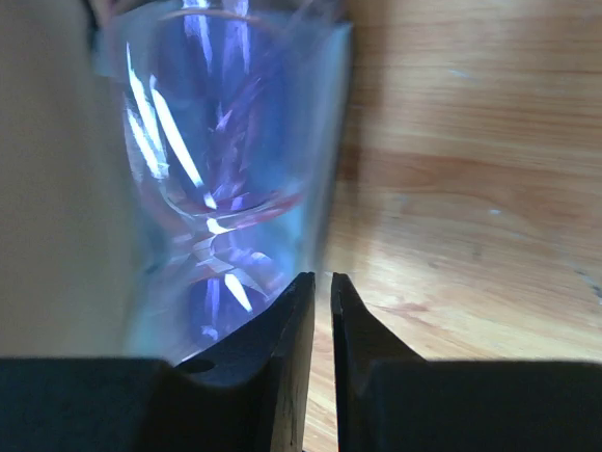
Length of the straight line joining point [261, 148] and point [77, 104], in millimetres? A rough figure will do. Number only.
80
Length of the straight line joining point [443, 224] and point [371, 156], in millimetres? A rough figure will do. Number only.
31
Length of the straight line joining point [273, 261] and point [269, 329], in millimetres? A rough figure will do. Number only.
71
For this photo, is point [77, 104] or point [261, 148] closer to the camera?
point [261, 148]
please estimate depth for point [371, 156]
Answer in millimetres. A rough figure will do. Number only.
138
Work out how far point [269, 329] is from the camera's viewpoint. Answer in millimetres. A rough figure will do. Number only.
95
